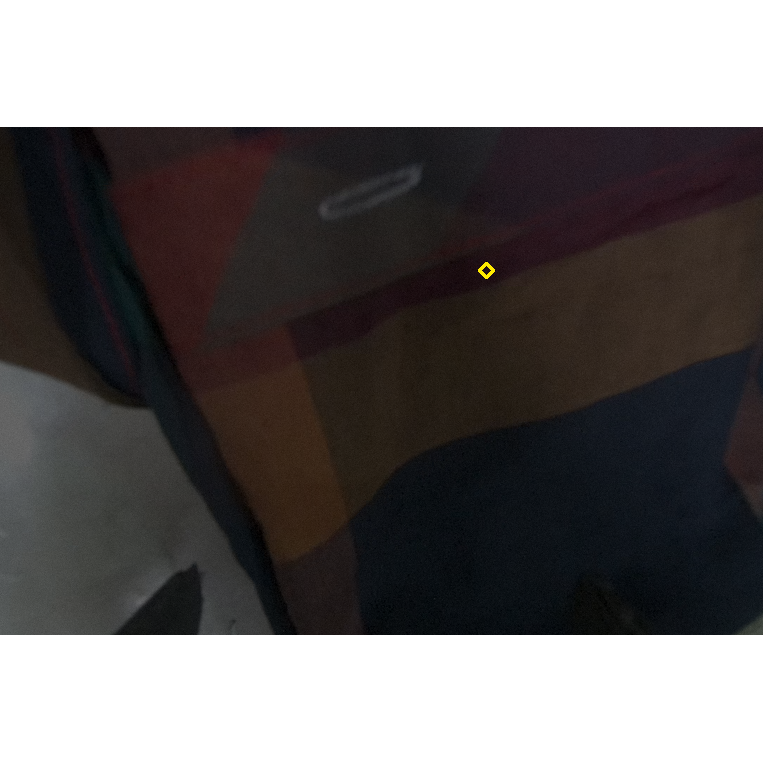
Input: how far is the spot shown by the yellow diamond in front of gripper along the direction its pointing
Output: Roughly 3.1 centimetres.
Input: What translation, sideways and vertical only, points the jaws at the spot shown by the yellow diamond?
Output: Translate 2.2 centimetres to the right and 5.5 centimetres up.
